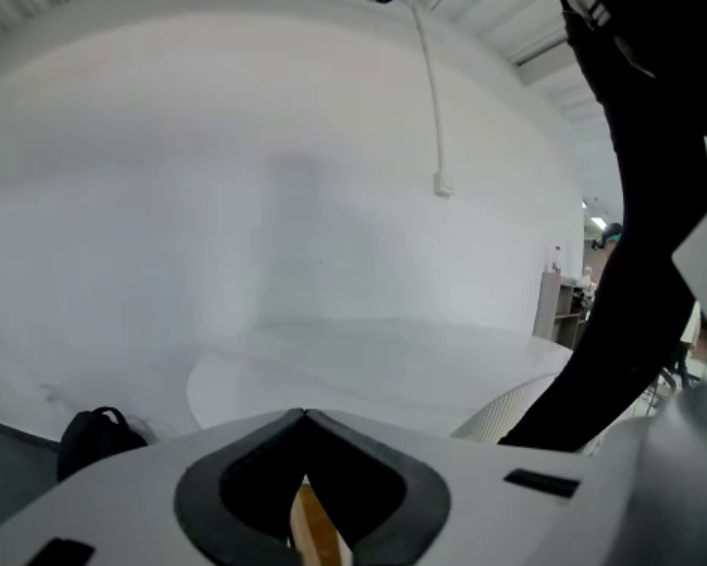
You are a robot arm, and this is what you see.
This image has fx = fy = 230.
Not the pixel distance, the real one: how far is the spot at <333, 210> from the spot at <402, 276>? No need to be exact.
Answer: around 0.33 metres
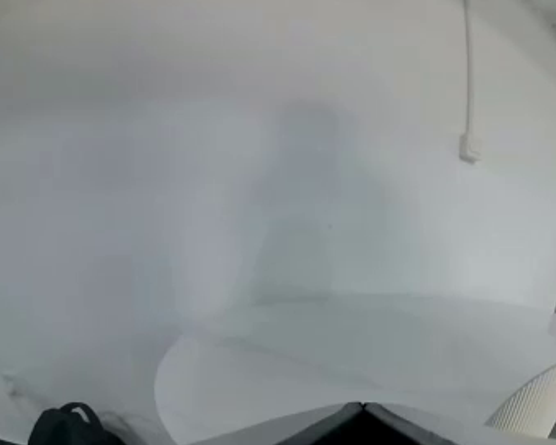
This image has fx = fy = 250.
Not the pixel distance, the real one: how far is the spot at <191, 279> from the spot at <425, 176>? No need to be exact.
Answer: around 0.73 metres
